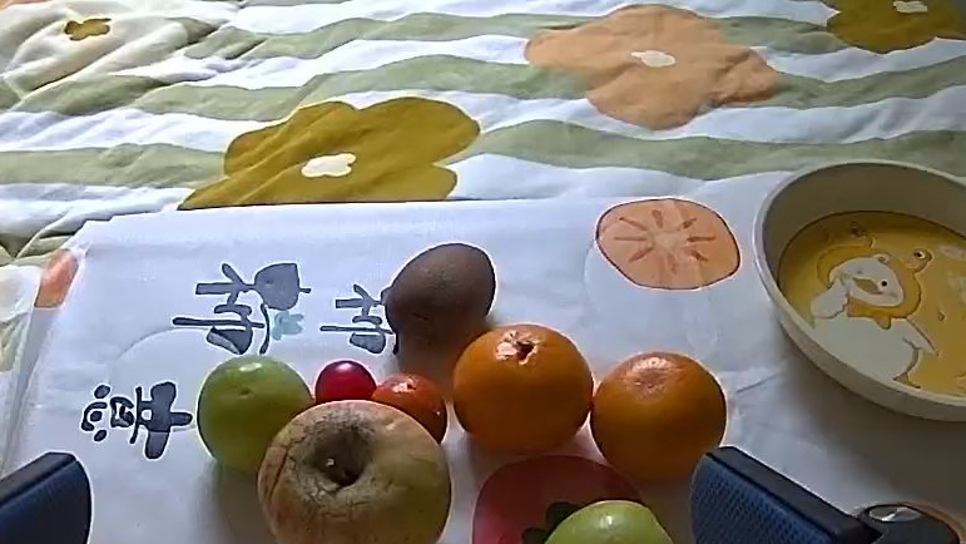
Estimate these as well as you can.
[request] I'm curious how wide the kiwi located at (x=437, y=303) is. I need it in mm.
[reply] 54 millimeters
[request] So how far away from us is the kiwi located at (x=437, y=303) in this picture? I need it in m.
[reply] 0.443 meters
